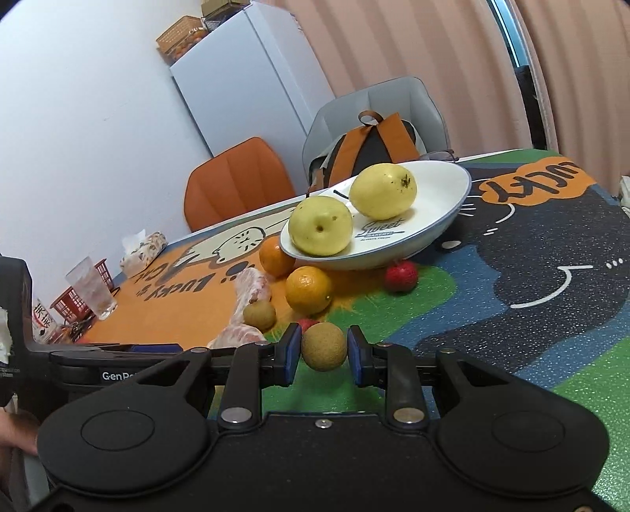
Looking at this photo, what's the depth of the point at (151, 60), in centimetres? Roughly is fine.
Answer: Roughly 96 cm from the viewpoint.
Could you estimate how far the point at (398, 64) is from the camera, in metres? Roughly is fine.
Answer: I'd say 1.17 m.
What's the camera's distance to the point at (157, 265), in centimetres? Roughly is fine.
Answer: 63 cm.
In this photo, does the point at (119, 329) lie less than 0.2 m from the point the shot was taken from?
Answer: Nope
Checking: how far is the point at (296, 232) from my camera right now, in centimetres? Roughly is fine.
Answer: Maybe 27 cm.
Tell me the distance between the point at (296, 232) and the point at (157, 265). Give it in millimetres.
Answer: About 522 mm apart.
